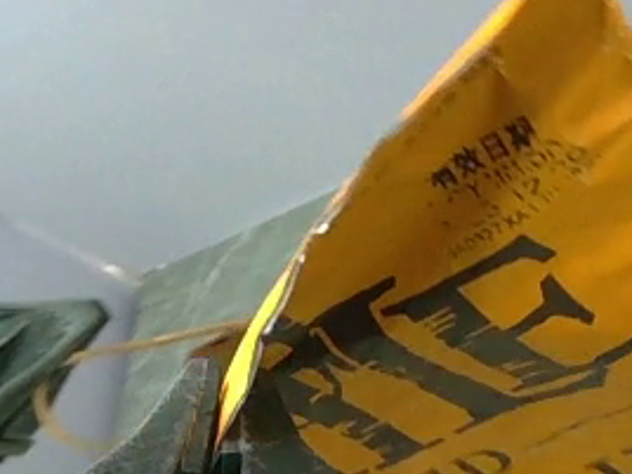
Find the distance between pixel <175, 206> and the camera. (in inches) 40.0 in
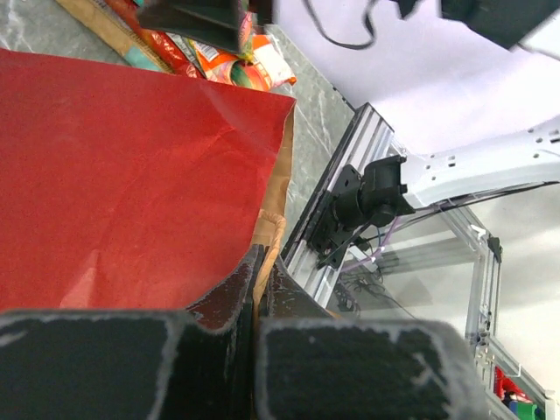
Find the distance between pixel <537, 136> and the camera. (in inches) 15.0 in
